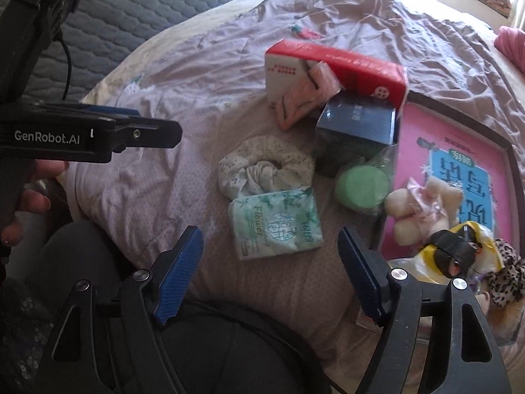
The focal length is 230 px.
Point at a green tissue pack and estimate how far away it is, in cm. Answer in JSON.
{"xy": [277, 223], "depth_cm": 18.8}
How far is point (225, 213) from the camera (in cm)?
22.3
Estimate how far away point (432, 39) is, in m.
0.466
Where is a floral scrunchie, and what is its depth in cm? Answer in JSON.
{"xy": [266, 168], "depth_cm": 22.7}
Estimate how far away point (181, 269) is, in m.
0.084
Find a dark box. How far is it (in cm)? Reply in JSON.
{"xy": [353, 131], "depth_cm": 19.6}
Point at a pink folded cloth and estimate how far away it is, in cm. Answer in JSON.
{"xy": [302, 99], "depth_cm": 24.8}
